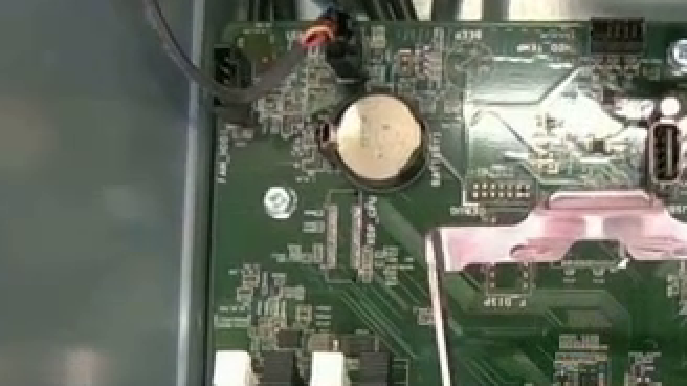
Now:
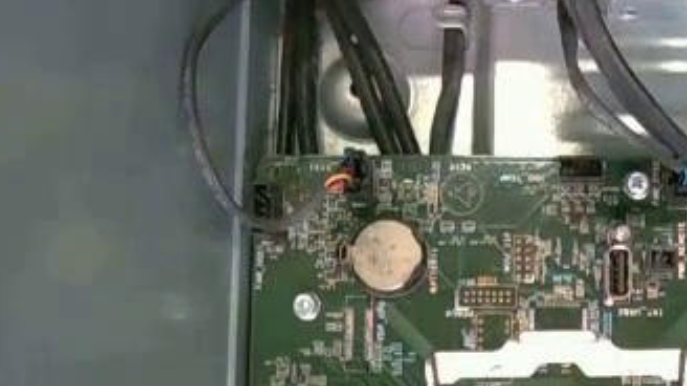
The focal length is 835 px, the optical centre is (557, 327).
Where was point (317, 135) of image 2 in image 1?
[296, 3]
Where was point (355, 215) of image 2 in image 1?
[340, 92]
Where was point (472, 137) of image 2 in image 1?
[481, 10]
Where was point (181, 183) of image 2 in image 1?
[115, 22]
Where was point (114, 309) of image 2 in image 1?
[9, 152]
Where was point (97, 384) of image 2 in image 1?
out of view
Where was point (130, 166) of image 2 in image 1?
out of view
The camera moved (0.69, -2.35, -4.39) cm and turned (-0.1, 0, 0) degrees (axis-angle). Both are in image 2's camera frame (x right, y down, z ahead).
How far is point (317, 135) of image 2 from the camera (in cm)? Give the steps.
Same point in image 1: (296, 3)
Lens distortion: small
Without the rotation = (296, 3) rotated by (0.1, 0, 0) degrees = (296, 1)
Shift in y = 1 - 135 = -134 px
Pixels from centre = 1 - 327 = -326 px
Depth = (focal length * move down - pixels from centre * move ahead) / shift = (835 * (-2.35) - (-326) * (-4.39)) / (-134) = (-1962.25 - 1431.14) / (-134) = -3393.39 / (-134) = 25.3 cm
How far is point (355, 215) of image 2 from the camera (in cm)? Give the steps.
Same point in image 1: (340, 92)
Lens distortion: small
Without the rotation = (340, 92) rotated by (0.1, 0, 0) degrees = (340, 90)
Shift in y = 90 - 215 = -125 px
Pixels from centre = 90 - 327 = -237 px
Depth = (focal length * move down - pixels from centre * move ahead) / shift = (835 * (-2.35) - (-237) * (-4.39)) / (-125) = (-1962.25 - 1040.43) / (-125) = -3002.68 / (-125) = 24.0 cm
